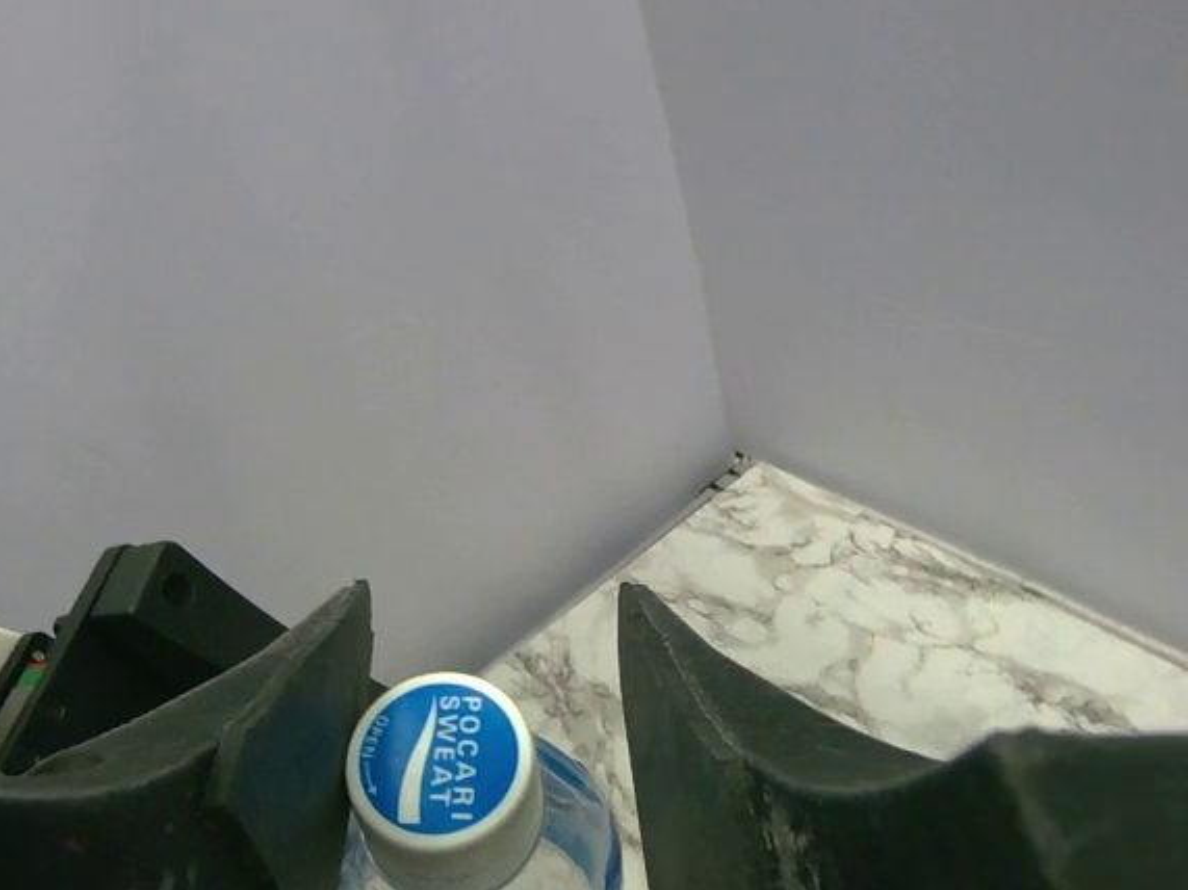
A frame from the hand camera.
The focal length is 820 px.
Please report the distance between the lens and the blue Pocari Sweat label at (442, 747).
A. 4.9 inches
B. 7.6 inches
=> A
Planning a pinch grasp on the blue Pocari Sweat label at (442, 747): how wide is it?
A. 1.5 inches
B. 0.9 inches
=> B
